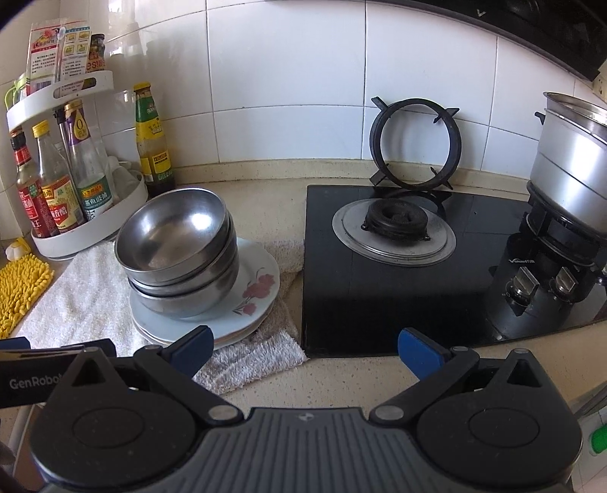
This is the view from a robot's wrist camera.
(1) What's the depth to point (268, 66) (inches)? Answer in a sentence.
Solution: I'd say 17.8 inches.
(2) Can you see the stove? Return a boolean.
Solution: True
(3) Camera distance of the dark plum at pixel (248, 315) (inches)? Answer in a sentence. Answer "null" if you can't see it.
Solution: null
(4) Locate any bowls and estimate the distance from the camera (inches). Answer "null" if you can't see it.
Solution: (178, 247), 9.4 inches
